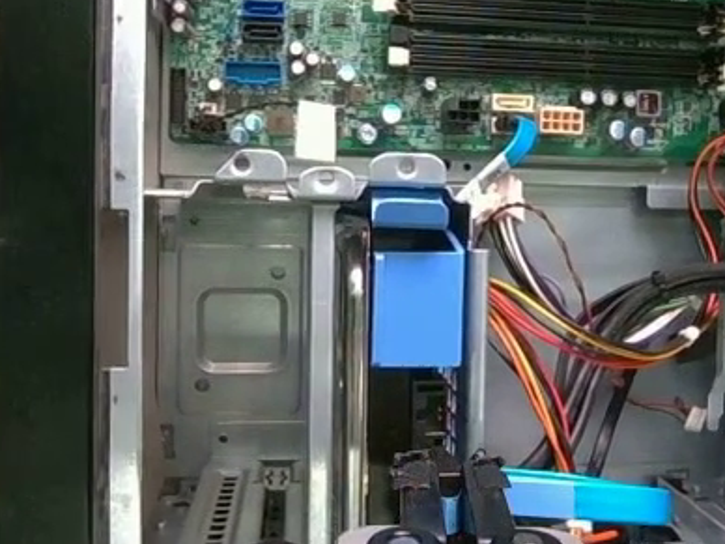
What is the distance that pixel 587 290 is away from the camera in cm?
33.0

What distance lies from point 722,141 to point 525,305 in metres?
0.117

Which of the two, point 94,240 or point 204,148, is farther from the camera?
point 204,148

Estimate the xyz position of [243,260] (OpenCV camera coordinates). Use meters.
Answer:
(-0.051, -0.005, 0.320)

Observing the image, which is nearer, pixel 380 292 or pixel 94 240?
pixel 94 240

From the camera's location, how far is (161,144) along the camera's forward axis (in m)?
0.301

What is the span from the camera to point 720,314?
282mm

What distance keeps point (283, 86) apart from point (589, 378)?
0.166 m

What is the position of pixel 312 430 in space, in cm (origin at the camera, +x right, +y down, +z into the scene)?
(-1.1, 3.6, 17.4)

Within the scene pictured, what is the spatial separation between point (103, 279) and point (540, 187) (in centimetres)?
22.0

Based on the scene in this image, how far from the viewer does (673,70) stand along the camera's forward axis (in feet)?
1.007

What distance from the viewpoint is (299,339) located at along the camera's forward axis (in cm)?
32.1

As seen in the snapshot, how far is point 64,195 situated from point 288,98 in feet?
0.545

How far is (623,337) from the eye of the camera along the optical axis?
0.928ft

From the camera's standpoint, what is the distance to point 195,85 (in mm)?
296

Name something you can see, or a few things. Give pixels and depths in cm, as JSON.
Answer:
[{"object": "blue-framed dark rectangular disk", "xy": [417, 322], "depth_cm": 17.0}]

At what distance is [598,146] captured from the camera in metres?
0.314
